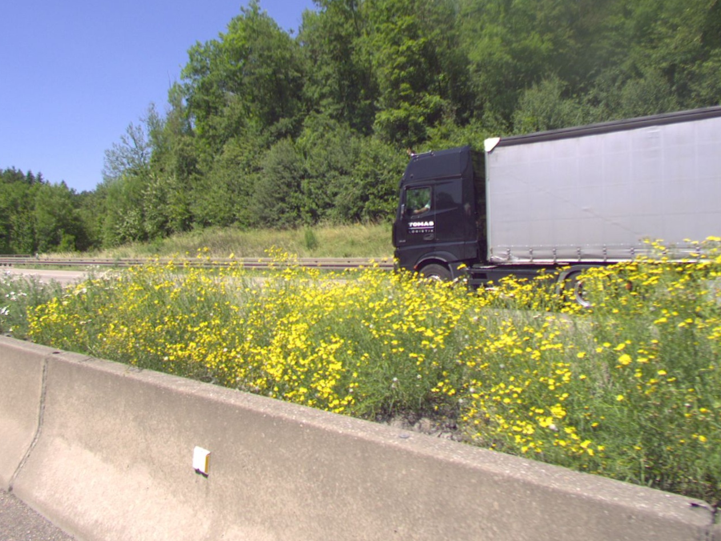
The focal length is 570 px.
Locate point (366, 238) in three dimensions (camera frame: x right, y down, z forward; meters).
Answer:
(0.28, -1.71, 31.13)

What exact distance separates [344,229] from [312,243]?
2799mm

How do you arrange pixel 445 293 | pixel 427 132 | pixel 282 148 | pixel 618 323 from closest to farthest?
pixel 618 323
pixel 445 293
pixel 427 132
pixel 282 148

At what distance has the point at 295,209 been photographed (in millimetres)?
38122

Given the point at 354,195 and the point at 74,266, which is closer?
the point at 354,195

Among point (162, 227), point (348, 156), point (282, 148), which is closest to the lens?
point (348, 156)

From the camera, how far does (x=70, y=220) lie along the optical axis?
212ft

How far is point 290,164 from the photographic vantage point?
37.8m

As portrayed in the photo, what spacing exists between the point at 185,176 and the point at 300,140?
1226 cm

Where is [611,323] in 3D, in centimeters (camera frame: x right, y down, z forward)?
(124, 25, 296)

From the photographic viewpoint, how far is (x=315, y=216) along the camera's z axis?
37.4 m

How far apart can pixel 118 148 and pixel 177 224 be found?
3198cm

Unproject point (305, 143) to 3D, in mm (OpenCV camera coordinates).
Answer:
(-3840, -8506, 38742)

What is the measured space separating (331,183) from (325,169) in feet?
4.82

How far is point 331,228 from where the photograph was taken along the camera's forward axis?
35.9 meters

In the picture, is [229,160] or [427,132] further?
[229,160]

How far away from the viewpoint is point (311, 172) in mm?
36950

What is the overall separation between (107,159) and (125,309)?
207 feet

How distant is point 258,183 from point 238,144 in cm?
585

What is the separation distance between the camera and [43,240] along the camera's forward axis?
204 ft

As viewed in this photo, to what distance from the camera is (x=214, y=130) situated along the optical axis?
54.5 metres

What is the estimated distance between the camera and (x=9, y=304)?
19.7 feet

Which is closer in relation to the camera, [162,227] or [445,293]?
[445,293]
